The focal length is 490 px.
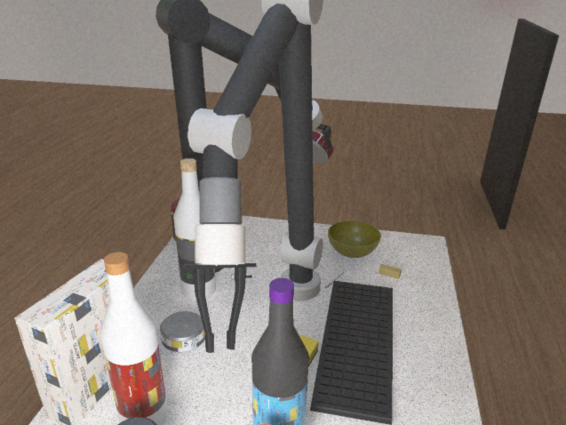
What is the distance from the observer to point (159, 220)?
2809mm

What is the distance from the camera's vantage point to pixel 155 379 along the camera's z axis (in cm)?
70.6

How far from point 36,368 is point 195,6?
648 millimetres

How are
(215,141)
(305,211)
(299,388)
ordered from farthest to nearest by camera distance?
1. (305,211)
2. (215,141)
3. (299,388)

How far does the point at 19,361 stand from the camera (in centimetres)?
181.1

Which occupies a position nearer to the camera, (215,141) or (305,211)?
(215,141)

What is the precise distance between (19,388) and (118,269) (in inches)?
55.32

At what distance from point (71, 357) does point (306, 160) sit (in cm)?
49.7

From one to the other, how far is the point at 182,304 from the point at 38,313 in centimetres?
37.3

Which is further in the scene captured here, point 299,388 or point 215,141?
point 215,141

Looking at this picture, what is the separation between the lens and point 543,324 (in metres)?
2.056

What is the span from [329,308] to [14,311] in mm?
1654

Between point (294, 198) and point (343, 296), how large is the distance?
258 mm

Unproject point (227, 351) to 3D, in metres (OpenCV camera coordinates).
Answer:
(-0.103, 0.260, 0.903)

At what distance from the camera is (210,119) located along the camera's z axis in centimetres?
71.7

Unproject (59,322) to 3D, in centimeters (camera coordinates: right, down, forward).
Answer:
(-31.3, 15.3, 67.4)

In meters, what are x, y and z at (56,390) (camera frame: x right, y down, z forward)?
(-0.336, 0.264, 0.711)

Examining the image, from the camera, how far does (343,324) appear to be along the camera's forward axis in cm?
95.3

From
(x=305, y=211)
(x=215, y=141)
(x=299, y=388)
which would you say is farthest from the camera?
(x=305, y=211)

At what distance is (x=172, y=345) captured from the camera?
2.913 feet

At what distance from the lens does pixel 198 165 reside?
1.018 meters

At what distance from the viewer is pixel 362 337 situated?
92.4cm
